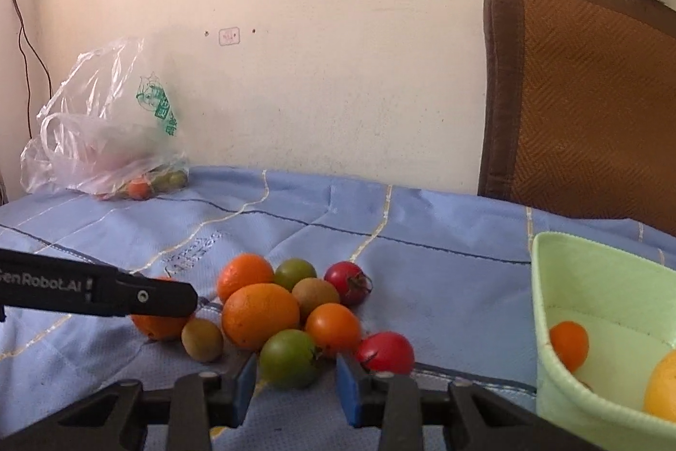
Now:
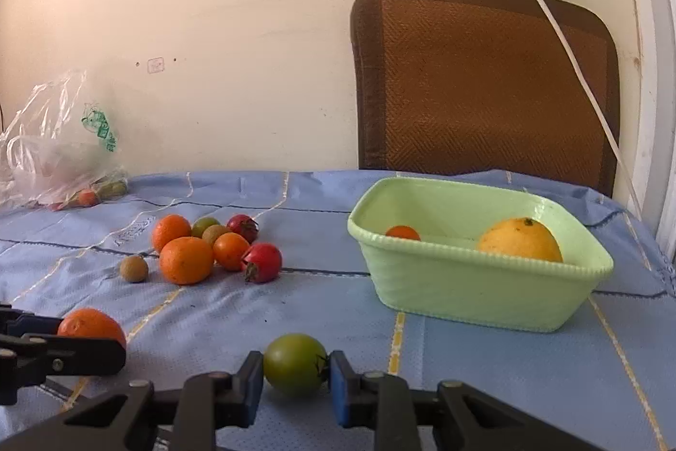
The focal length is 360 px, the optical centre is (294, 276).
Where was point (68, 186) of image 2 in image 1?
[116, 175]
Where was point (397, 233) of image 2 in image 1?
[568, 337]
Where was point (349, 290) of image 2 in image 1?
hidden
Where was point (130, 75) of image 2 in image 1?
[197, 47]
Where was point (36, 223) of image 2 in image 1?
[73, 217]
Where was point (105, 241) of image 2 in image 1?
[153, 265]
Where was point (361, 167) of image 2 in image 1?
[480, 192]
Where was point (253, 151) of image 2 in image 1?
[347, 153]
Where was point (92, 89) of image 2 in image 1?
[150, 61]
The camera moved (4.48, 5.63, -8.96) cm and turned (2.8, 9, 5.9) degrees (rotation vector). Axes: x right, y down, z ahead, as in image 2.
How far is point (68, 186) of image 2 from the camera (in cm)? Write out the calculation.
Match in image 1: (116, 175)
Lens distortion: too large to triangulate
Depth ~ 49.0 cm
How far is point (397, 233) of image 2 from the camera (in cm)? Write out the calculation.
Match in image 1: (568, 337)
Lens distortion: too large to triangulate
Depth ~ 25.2 cm
